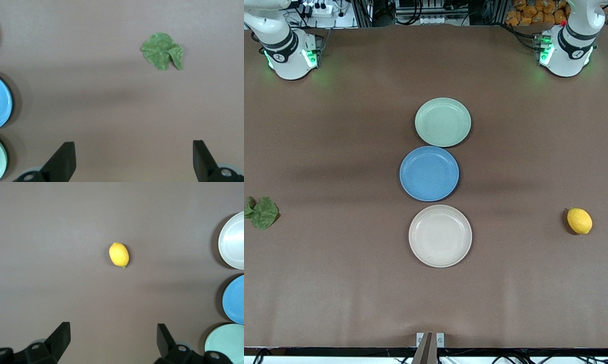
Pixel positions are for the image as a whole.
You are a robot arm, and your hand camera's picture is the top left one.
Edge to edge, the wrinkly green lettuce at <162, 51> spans 90 mm.
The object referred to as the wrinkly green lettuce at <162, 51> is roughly 133 mm long.
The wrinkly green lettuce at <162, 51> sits 581 mm from the camera.
